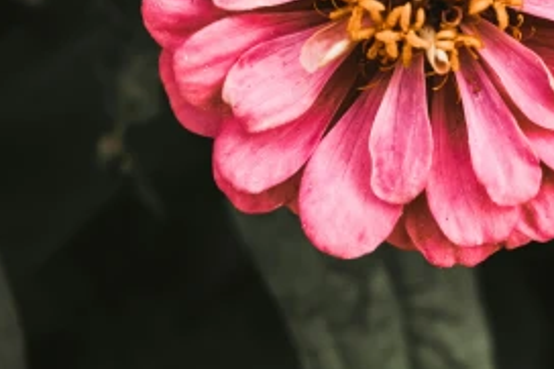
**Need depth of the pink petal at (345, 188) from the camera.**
0.161 meters

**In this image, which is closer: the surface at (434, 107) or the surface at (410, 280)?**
the surface at (434, 107)

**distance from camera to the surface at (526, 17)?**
0.174 meters

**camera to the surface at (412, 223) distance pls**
0.164 meters

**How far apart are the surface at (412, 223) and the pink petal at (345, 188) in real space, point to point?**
0.009 meters

